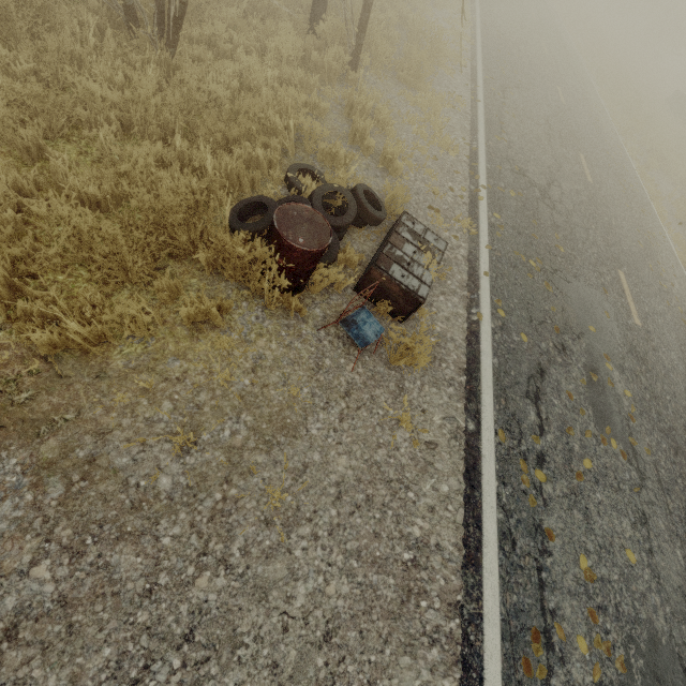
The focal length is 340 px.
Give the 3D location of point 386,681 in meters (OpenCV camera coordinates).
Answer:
(0.34, 2.61, 2.65)

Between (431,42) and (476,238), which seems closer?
(476,238)

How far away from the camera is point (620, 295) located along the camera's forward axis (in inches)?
271

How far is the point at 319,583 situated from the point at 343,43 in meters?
9.09

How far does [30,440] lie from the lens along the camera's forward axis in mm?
2527

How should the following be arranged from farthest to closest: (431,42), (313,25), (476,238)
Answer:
(431,42)
(313,25)
(476,238)

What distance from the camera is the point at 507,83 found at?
10.5m

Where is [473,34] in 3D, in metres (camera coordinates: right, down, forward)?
(4.52, -10.70, 11.91)

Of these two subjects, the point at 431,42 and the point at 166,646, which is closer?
the point at 166,646

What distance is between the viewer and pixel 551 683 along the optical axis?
296 centimetres

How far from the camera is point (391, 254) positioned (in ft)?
13.6

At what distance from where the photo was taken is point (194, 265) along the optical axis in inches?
144

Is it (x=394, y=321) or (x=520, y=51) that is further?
(x=520, y=51)

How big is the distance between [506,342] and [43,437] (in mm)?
5140

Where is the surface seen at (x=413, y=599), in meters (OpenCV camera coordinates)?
(0.61, 2.23, 2.98)

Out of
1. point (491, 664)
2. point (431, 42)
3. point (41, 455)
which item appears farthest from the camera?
point (431, 42)

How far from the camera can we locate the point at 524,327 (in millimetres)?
5160

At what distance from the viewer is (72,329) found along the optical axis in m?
2.70

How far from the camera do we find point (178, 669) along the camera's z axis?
87.4 inches

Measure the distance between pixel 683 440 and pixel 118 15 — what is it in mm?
10425

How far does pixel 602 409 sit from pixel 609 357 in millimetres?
1159

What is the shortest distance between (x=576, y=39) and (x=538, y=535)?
3183 cm

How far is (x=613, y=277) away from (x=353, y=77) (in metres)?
6.65
